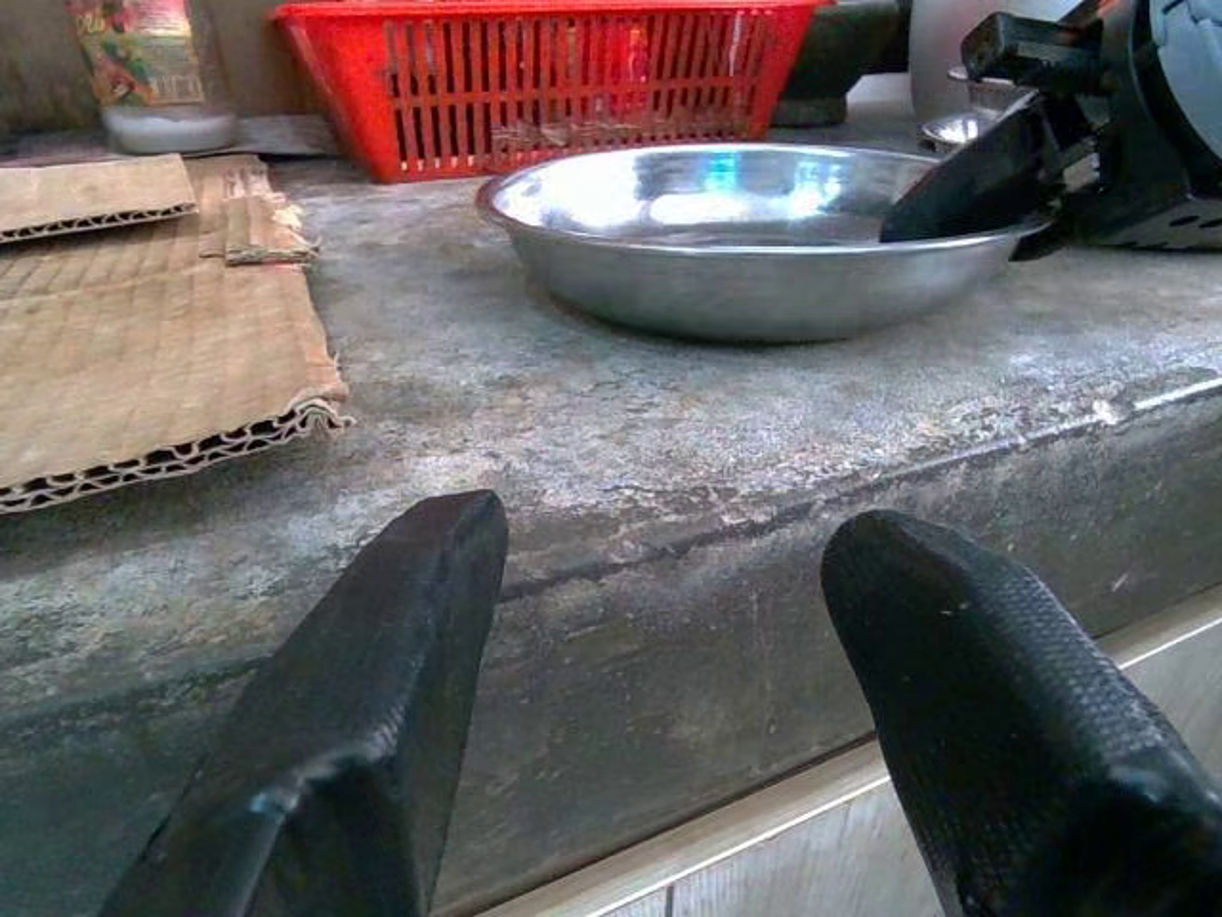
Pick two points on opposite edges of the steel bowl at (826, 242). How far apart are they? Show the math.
Real size ≈ 12.9 cm
Edges: (512, 242), (1018, 242)
Apparent size = 1018 - 512 = 506 px
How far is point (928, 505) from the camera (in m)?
0.153
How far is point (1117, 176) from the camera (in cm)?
19.5
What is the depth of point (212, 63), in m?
0.475
